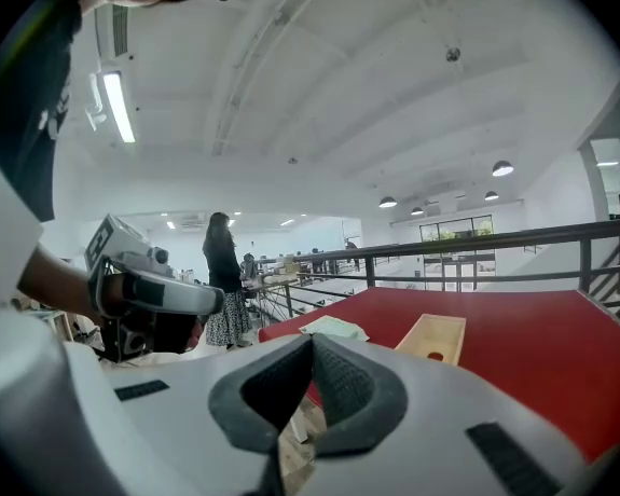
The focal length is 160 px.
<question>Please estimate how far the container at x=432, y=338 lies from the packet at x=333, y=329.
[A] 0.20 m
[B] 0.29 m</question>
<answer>[B]</answer>
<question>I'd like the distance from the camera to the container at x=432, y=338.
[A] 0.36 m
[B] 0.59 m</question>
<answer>[A]</answer>
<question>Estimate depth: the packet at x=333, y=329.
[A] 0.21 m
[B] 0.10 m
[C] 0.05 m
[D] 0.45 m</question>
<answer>[D]</answer>
